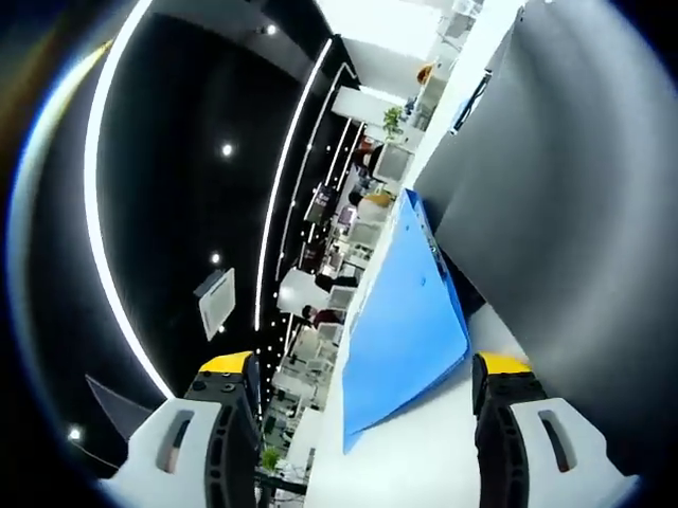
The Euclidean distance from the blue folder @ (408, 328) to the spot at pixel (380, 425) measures 0.14 m.
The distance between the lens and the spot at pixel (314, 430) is 1.60 m.
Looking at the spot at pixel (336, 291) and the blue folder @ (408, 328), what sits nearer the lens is the blue folder @ (408, 328).
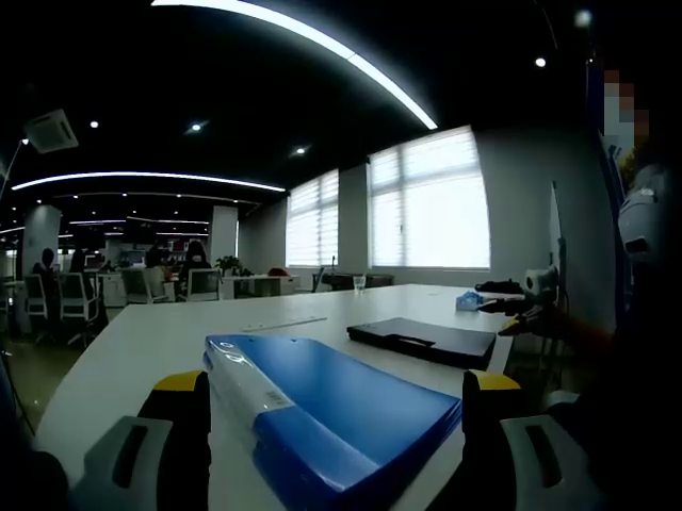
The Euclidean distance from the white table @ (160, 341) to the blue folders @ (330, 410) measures 0.49 m.
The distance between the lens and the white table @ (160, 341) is 0.41 m.
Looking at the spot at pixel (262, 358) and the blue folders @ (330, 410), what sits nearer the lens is the blue folders @ (330, 410).
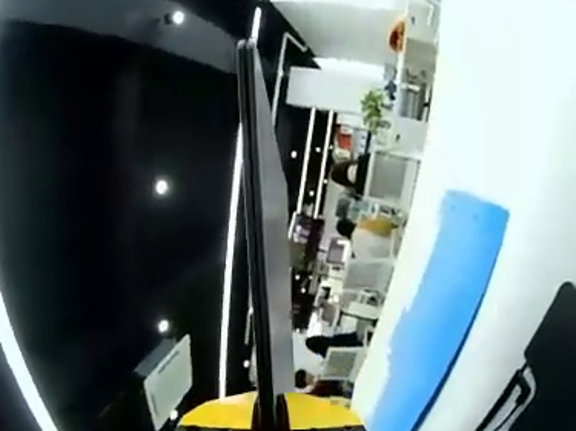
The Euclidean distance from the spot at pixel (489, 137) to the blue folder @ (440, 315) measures 0.24 m.
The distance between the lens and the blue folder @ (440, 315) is 0.39 m.
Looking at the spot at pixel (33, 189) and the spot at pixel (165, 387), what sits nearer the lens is the spot at pixel (33, 189).
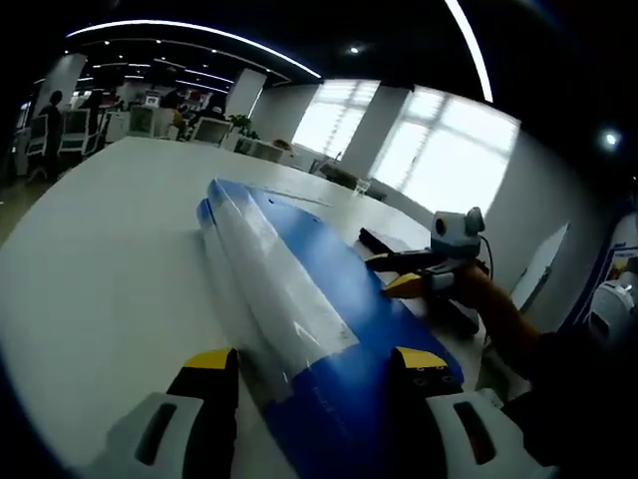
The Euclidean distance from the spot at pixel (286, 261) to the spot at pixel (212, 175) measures 0.45 m.
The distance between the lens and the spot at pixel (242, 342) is 0.11 m.
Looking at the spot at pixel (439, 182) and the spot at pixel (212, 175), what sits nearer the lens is the spot at pixel (212, 175).
